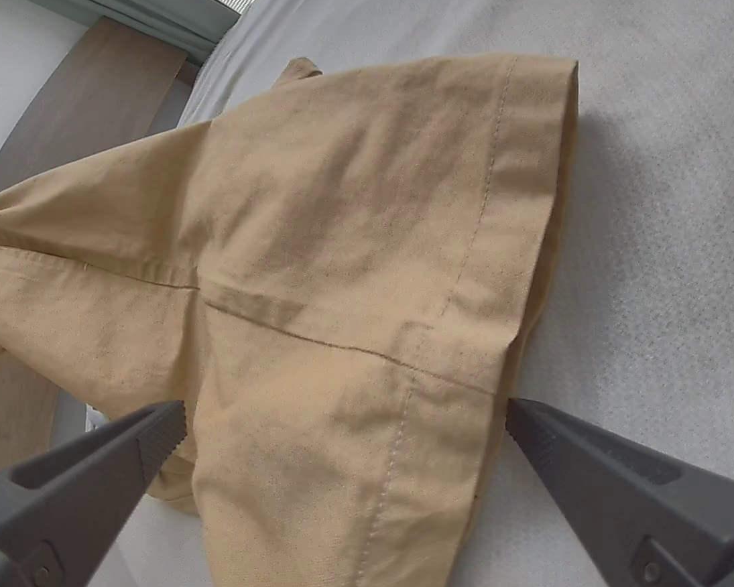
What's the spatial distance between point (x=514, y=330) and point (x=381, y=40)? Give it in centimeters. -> 22.2 centimeters.
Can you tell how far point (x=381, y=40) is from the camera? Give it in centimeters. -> 20.2 centimeters.
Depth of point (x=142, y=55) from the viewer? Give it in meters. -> 0.932 meters.
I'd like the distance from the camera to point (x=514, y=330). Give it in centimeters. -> 8.0 centimeters.
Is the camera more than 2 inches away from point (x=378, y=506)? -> Yes.
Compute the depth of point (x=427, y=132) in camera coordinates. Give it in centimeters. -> 10.4 centimeters.
